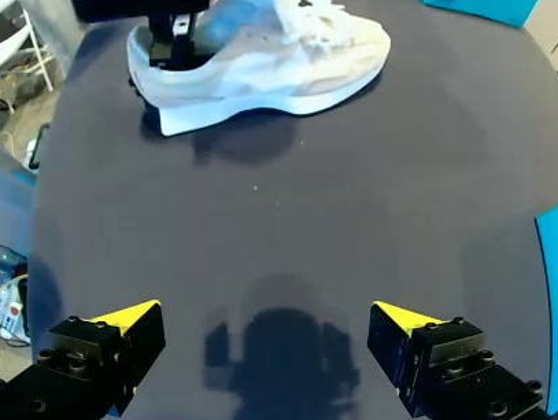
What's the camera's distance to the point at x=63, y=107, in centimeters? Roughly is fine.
33 cm
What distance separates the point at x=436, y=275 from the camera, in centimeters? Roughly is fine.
25 cm
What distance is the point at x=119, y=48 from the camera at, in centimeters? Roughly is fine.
36 cm
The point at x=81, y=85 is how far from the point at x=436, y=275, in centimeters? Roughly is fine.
53 cm
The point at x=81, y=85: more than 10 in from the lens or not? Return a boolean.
True
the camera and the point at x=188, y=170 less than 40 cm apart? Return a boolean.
True
